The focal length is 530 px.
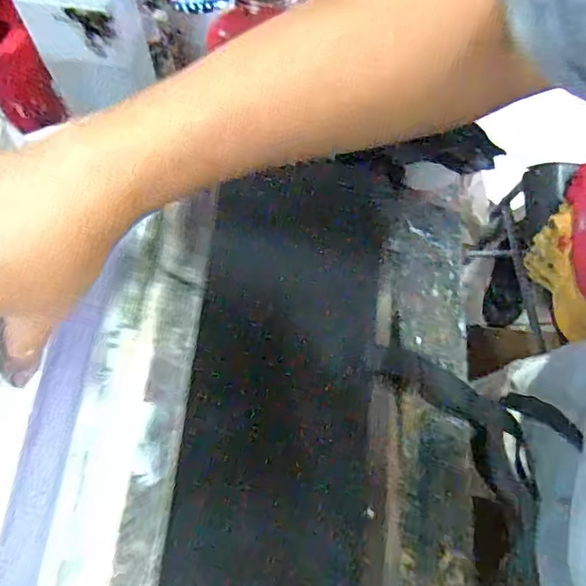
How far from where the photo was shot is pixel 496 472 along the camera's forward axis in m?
0.562

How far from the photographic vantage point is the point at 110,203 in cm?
21.8

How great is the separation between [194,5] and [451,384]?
0.524 metres

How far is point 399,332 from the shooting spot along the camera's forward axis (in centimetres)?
58.9

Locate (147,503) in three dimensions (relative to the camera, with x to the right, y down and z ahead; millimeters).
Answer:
(-71, 100, 269)

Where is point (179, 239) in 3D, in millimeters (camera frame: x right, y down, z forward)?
(-65, -31, 301)

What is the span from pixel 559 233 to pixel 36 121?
2.496 feet

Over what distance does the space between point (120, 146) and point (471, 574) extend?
19.75 inches

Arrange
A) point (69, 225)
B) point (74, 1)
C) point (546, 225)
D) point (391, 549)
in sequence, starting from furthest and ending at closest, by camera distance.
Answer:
point (546, 225) > point (391, 549) > point (74, 1) > point (69, 225)

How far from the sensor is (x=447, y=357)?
58.7 cm

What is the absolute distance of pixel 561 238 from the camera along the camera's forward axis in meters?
0.835

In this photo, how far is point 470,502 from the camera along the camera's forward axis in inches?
21.75

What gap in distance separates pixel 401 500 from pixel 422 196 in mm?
338

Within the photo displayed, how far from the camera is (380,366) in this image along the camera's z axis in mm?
578

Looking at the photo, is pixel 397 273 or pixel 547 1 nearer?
pixel 547 1

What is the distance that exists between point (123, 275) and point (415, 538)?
0.400 m

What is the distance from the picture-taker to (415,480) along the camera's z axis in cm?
55.7

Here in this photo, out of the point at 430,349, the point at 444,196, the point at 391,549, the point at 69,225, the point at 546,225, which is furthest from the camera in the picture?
the point at 546,225

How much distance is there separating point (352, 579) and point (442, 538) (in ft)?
0.311

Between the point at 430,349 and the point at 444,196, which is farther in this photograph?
the point at 444,196

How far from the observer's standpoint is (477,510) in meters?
0.551

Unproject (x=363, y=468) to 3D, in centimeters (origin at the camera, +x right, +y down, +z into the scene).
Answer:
(6.9, 17.2, 55.4)

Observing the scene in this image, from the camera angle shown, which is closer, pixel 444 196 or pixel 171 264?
pixel 171 264
